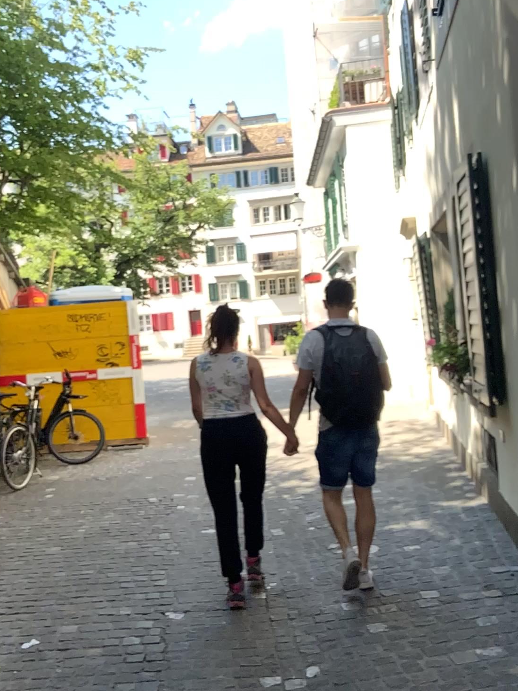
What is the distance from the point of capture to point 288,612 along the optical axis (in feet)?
13.4

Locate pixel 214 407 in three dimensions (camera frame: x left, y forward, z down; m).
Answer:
(0.25, 4.33, 0.35)

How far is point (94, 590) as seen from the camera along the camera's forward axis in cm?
454

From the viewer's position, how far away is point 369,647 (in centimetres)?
352

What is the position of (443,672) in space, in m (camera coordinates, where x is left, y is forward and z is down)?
(-0.77, 3.19, 1.37)

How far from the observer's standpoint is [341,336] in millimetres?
4118

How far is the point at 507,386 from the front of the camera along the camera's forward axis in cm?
440

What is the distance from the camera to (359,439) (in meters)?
4.20

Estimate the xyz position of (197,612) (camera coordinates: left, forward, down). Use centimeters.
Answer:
(34, 414, 145)

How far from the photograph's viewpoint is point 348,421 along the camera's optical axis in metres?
4.14

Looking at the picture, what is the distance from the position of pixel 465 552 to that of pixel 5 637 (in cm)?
269

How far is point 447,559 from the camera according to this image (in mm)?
4584

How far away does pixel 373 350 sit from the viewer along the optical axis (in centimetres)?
412
